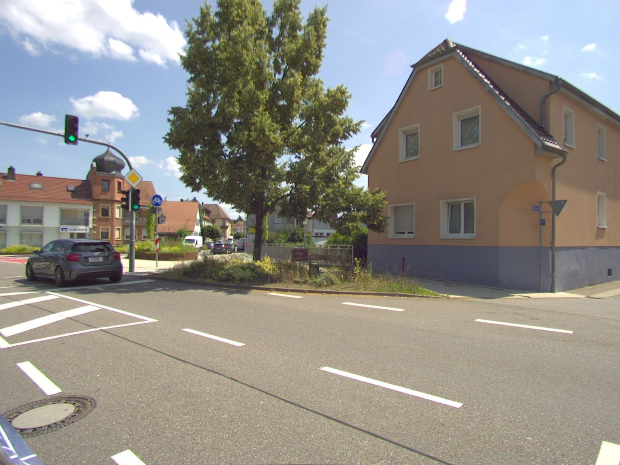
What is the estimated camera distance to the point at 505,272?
13406 millimetres

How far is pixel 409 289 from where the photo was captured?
11.3 m

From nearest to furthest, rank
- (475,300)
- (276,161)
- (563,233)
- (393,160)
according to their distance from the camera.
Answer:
(475,300) → (276,161) → (563,233) → (393,160)

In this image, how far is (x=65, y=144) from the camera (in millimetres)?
13881

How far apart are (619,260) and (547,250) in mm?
7406

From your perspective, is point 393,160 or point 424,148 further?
point 393,160

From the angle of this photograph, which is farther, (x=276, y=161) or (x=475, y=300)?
(x=276, y=161)

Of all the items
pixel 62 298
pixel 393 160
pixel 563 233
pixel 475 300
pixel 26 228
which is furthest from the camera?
pixel 26 228

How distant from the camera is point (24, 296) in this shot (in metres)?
9.55

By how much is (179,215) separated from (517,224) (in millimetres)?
72129

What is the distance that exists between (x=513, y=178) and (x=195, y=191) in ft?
40.0

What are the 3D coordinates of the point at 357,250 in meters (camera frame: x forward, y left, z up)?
(19.40, -2.38, -0.85)

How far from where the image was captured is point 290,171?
13940 millimetres

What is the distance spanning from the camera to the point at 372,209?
13.1 metres

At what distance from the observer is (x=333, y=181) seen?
1441 cm

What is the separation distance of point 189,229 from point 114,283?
215 feet

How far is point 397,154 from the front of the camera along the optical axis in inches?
674

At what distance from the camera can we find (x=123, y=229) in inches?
2057

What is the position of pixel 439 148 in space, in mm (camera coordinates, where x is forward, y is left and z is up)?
(15420, -5127, 3232)

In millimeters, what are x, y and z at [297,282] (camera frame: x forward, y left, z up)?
(11769, 397, -1473)

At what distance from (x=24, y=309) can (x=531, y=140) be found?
14.6 metres

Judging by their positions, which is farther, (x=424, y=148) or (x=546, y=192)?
(x=424, y=148)

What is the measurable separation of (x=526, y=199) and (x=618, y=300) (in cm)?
389
